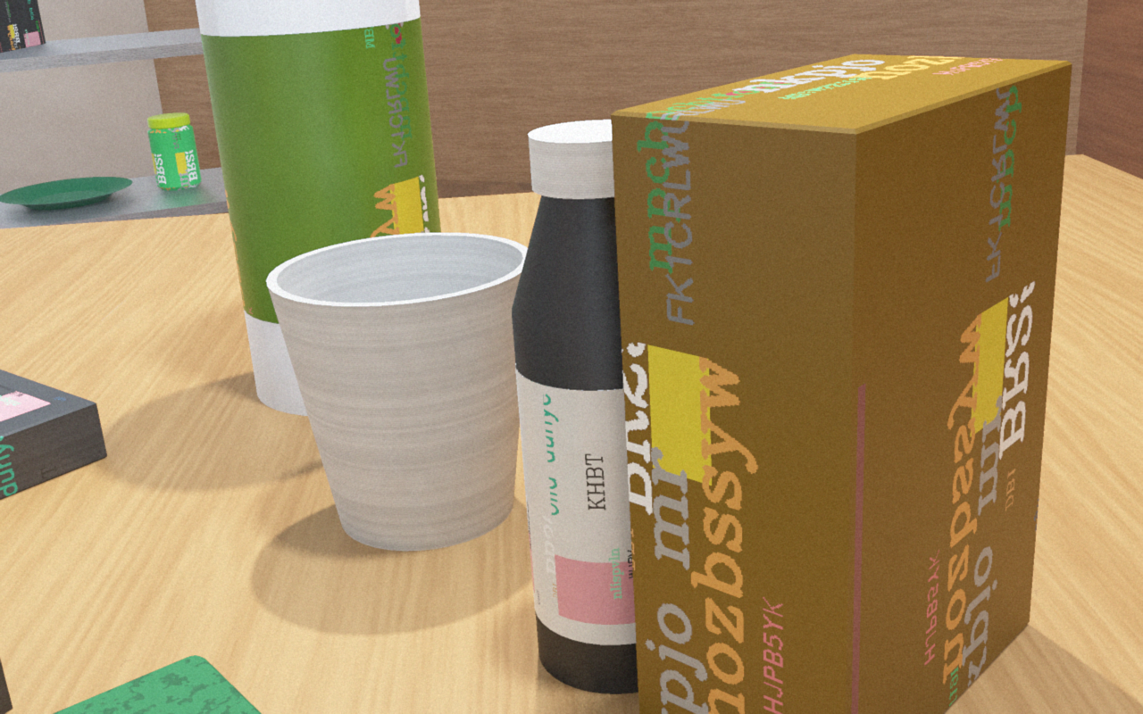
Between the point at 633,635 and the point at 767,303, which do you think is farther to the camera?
the point at 633,635

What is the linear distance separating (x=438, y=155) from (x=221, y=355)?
3606 mm

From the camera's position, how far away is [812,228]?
0.763 ft

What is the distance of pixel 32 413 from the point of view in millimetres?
471

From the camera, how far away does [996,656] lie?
327mm

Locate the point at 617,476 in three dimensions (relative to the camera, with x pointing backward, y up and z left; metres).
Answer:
(-0.300, -0.029, -0.011)

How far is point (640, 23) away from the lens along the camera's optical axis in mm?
3692

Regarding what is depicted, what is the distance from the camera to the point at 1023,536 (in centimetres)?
32.4

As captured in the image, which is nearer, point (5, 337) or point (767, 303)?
point (767, 303)

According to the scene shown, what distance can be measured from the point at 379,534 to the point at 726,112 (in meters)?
0.209

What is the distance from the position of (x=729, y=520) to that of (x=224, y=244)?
2.009 feet

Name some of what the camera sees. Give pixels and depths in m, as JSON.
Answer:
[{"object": "box", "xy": [837, 377], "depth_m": 0.239}]

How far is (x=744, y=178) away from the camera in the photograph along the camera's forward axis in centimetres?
24.0

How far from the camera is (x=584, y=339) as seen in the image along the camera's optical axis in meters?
0.288

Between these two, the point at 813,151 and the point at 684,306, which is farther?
the point at 684,306

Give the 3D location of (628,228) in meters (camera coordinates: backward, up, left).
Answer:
(-0.264, 0.028, -0.012)

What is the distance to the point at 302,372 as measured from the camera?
0.386 metres

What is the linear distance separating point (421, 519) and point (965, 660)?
6.75 inches
